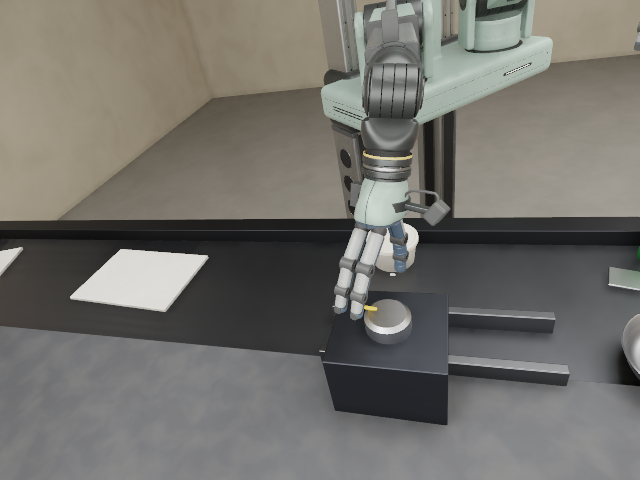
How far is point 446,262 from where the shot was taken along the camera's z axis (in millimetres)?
842

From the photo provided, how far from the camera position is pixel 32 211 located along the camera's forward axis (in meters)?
3.08

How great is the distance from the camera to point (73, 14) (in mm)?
3401

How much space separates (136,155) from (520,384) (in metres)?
4.22

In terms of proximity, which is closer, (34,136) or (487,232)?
(487,232)

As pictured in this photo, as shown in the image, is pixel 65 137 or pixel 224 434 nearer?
pixel 224 434

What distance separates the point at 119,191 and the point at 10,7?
1.44 metres

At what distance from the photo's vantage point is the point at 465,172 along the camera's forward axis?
2.79 meters

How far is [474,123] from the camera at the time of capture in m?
3.40

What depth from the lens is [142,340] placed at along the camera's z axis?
31.57 inches

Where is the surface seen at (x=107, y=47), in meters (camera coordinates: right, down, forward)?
(-1.913, -1.733, 3.743)

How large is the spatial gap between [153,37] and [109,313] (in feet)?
14.12

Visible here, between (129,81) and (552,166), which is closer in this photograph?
(552,166)

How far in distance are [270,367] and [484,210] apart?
80.25 inches

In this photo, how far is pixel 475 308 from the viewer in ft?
2.26

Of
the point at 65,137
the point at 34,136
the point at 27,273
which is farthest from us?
the point at 65,137

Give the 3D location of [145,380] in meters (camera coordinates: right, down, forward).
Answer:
(-0.303, 0.244, 0.721)

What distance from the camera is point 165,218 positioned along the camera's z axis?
2.99 meters

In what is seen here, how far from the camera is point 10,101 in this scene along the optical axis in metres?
2.92

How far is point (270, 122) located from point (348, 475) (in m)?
4.06

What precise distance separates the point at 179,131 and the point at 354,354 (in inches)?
176.97

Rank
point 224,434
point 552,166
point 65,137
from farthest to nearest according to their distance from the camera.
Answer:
point 65,137
point 552,166
point 224,434

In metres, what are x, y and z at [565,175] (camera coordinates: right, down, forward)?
(1.511, -0.397, 2.560)
